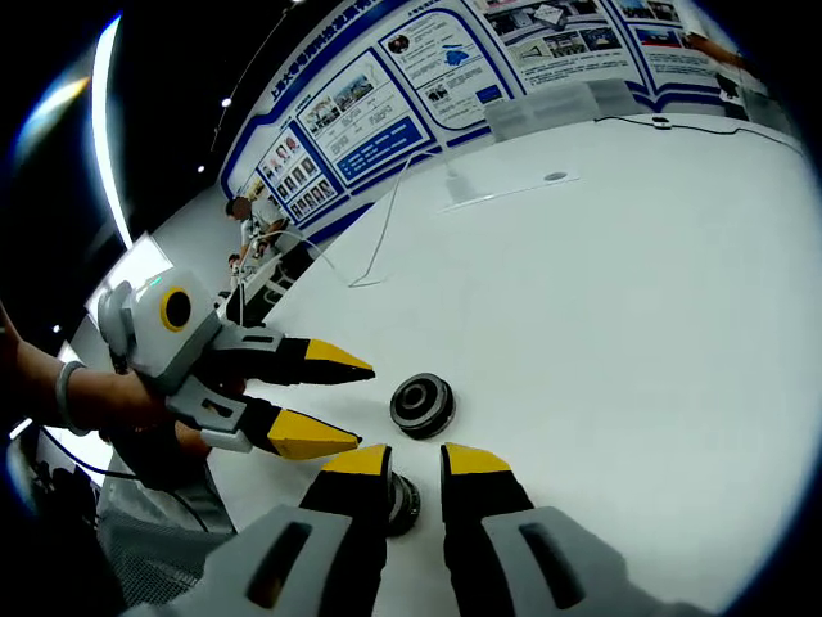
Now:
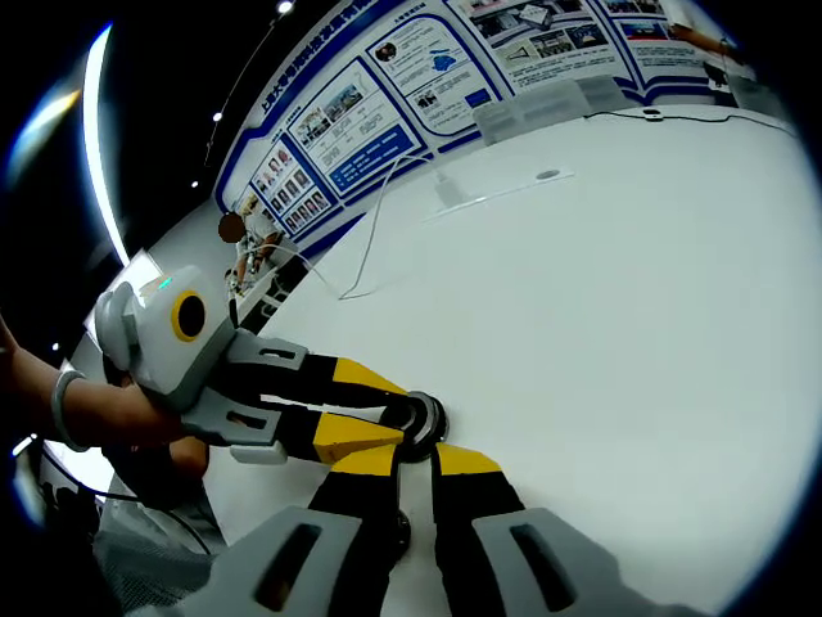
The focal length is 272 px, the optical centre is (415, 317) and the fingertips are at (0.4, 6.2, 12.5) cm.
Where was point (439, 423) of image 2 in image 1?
[447, 403]
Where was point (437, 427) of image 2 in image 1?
[445, 406]
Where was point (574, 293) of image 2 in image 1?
[575, 290]
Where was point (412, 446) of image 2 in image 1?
[420, 424]
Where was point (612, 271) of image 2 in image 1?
[611, 272]
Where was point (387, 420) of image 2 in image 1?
[399, 399]
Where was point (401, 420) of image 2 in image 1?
[412, 399]
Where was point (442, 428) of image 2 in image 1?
[450, 408]
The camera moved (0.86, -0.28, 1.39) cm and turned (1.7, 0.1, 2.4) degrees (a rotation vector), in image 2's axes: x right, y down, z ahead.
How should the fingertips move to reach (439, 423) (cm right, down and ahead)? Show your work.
In image 1: (447, 403)
Lens distortion: small
With the camera's turn undone = (447, 403) rotated by (-1.7, -0.1, -2.4) degrees = (451, 411)
Parallax in x = 451 - 439 = 12 px
Pixels from centre = 451 - 415 = 36 px
Depth = (focal length · move right - pixels from centre · move ahead) / parallax = (272 · 0.86 - 36 · 1.39) / 12 = (233.92 - 50.04) / 12 = 183.88 / 12 = 15.3 cm
Right of the camera ≈ 1.4 cm
Down from the camera ≈ 6.3 cm
Offset = (right, down, depth) - fingertips = (1.4, 6.3, 15.3) - (0.4, 6.2, 12.5) = (1.0, 0.1, 2.8) cm
Is that point where the fingertips would close? no
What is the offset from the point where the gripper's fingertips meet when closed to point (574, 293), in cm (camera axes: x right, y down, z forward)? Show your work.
In image 1: (575, 290)
Lens distortion: too large to triangulate
Depth by eye ≈ 17.2 cm
Right of the camera ≈ 11.5 cm
Down from the camera ≈ -1.7 cm
Offset = (right, down, depth) - fingertips = (11.5, -1.7, 17.2) - (0.4, 6.2, 12.5) = (11.1, -7.9, 4.7) cm
Is that point where the fingertips would close? no
